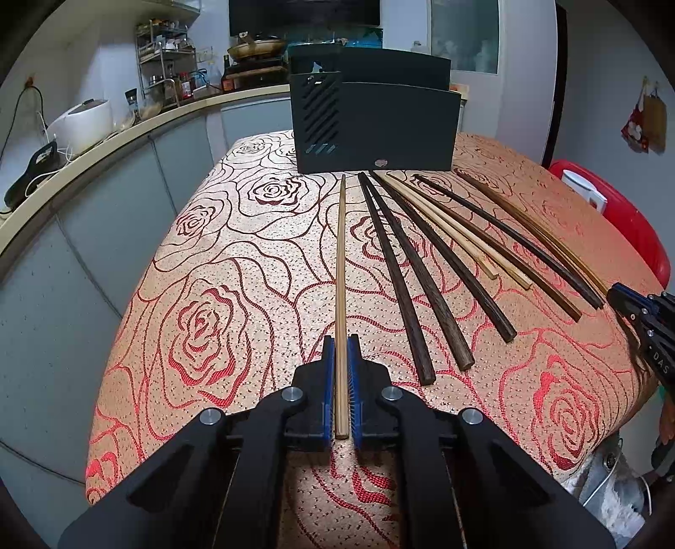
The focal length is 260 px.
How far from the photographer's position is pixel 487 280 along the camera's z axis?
0.164 meters

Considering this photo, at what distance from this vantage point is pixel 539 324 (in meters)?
0.133

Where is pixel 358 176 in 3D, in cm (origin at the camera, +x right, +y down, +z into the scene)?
(2.4, -11.9, 28.2)

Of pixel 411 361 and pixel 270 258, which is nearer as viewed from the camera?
pixel 411 361

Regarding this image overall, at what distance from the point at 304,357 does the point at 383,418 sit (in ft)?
0.213

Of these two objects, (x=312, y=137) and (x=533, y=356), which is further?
(x=312, y=137)

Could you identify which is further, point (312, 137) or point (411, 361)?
point (312, 137)

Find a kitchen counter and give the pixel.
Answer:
[85,156]

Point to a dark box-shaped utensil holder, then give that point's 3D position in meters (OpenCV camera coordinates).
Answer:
[371,123], at (0.040, -0.182, 0.261)

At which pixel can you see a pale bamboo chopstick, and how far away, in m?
(341, 270), 0.173 m

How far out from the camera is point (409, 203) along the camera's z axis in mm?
241

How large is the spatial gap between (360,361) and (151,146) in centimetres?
86.0

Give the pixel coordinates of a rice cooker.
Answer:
(82, 125)

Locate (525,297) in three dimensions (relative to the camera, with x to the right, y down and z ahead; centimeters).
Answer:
(13.5, 1.3, 15.0)

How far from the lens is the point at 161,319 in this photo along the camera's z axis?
14.5 cm

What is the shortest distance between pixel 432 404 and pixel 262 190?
260mm

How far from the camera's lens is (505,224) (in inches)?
8.27

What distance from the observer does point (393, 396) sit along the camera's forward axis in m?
0.077

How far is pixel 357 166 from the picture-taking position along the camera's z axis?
11.86 inches

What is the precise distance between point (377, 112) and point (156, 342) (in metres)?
0.306

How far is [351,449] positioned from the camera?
9.4 centimetres

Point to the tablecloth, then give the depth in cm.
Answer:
[236,262], 18.3 cm
